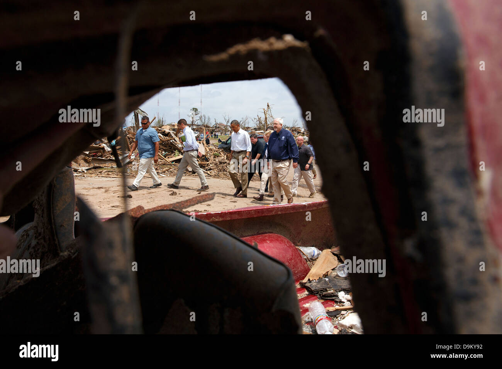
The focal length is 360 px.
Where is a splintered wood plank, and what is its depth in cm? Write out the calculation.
Location: (322, 265)
Opposite edges: (305, 281), (333, 254)
Apparent span = √((333 − 305)² + (281 − 254)²) = 39 px
True span ≈ 27.7 cm
Distance = focal length × true span / apparent span = 360 × 27.7 / 39 = 255.7 cm
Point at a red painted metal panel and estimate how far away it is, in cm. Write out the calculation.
Location: (279, 222)
Opposite edges: (195, 215), (333, 227)
Apparent span = √((333 − 195)² + (227 − 215)²) = 139 px
True span ≈ 102.5 cm
Distance = focal length × true span / apparent span = 360 × 102.5 / 139 = 265.5 cm
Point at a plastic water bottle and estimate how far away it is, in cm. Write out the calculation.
Location: (321, 318)
Opposite edges: (312, 302), (328, 334)
Apparent span = √((328 − 312)² + (334 − 302)²) = 36 px
True span ≈ 20.3 cm
Distance = focal length × true span / apparent span = 360 × 20.3 / 36 = 203.0 cm
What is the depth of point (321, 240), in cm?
284.3
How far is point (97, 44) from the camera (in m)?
0.936
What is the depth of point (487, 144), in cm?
87.5
